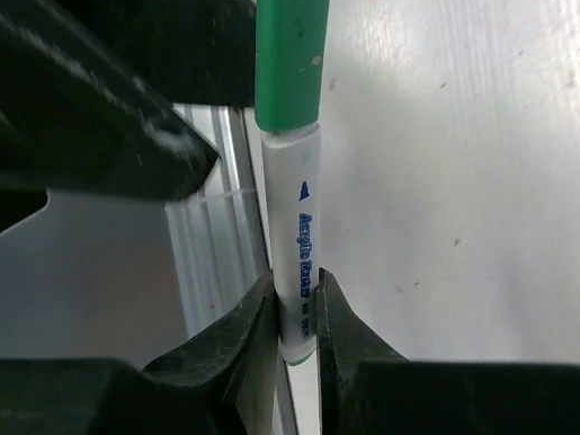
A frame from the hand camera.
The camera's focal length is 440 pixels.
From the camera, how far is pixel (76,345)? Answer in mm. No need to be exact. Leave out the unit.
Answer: 521
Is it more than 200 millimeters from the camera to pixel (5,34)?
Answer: No.
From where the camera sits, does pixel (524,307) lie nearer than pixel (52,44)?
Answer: No.
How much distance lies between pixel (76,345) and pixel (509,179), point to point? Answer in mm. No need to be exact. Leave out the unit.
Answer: 490
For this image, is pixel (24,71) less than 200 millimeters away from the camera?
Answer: Yes.
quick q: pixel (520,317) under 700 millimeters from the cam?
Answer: Yes.
